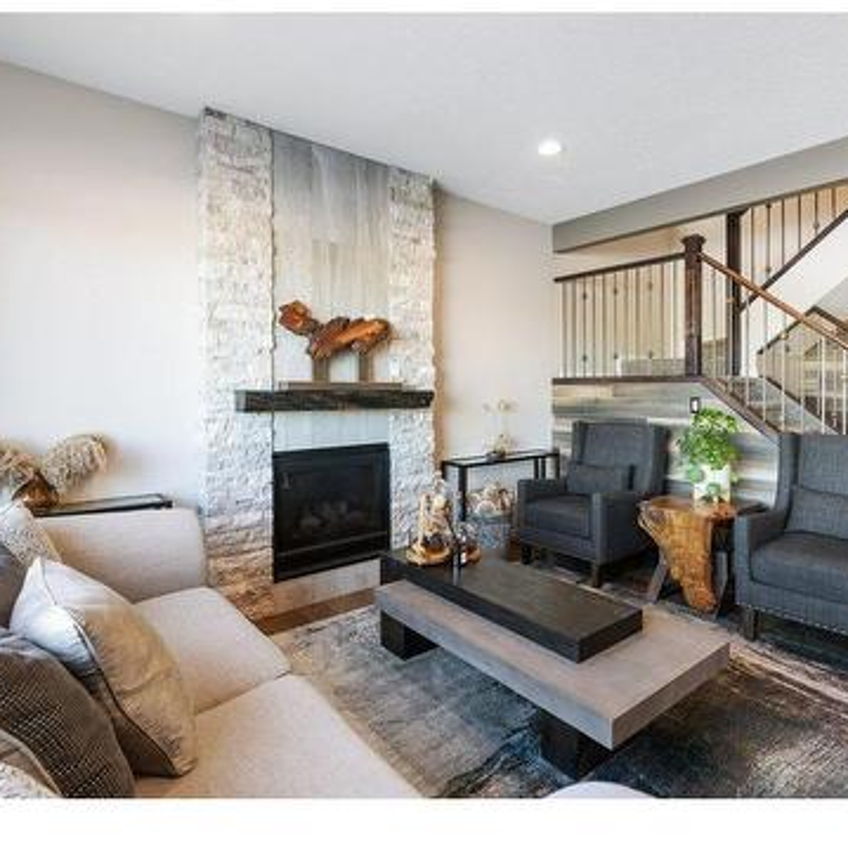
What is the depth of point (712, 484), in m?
3.387
